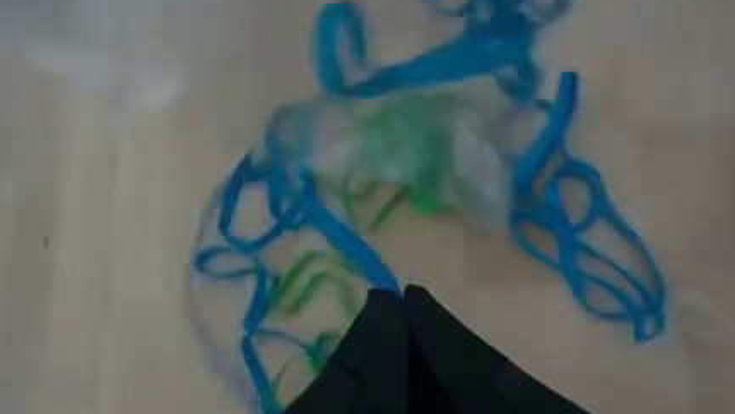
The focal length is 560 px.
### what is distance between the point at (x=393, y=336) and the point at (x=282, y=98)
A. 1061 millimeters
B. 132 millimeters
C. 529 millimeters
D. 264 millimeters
D

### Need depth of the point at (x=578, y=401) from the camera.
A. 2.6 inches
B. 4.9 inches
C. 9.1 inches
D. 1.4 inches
C

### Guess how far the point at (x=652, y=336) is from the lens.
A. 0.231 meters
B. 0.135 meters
A

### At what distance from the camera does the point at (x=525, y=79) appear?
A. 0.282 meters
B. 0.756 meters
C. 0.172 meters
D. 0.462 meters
A

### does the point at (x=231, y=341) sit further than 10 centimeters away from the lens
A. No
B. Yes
B

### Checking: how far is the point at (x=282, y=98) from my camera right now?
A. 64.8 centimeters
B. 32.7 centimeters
B

